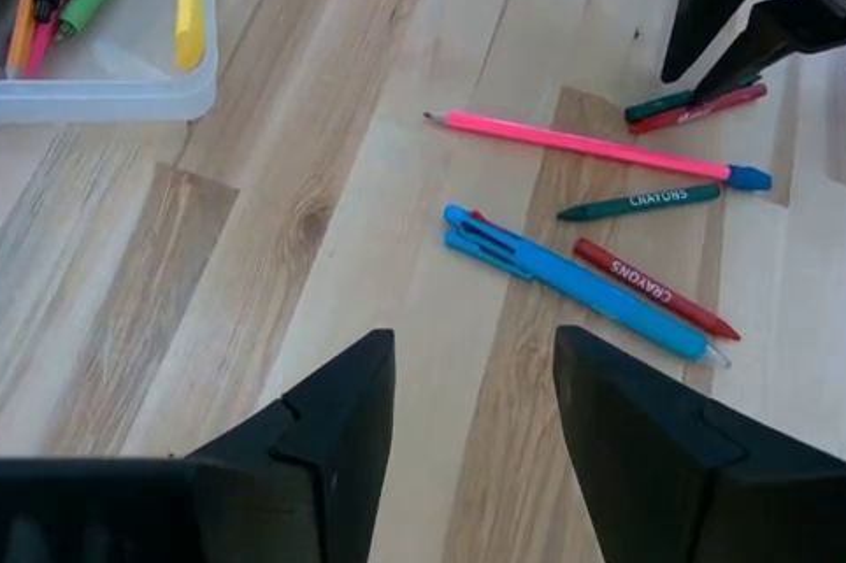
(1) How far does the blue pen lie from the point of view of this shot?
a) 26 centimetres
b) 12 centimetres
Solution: a)
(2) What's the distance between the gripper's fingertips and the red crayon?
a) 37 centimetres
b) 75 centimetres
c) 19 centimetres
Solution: c)
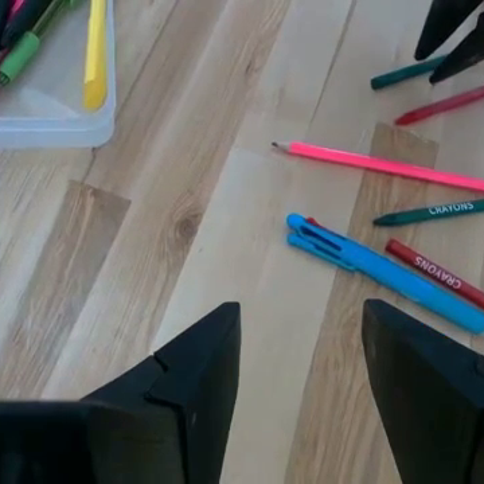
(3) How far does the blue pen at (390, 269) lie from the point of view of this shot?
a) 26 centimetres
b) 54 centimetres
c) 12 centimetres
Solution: a)
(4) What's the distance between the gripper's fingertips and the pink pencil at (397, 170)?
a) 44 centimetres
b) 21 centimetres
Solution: b)
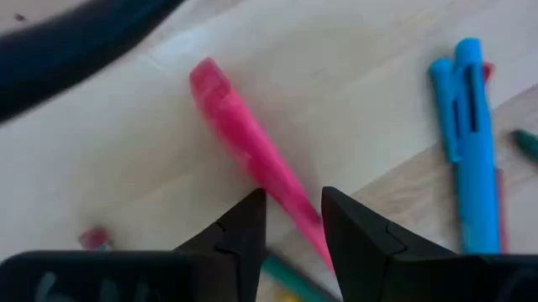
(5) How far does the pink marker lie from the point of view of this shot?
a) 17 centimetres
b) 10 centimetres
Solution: b)
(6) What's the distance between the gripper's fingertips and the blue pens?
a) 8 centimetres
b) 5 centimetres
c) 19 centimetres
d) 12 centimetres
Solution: a)
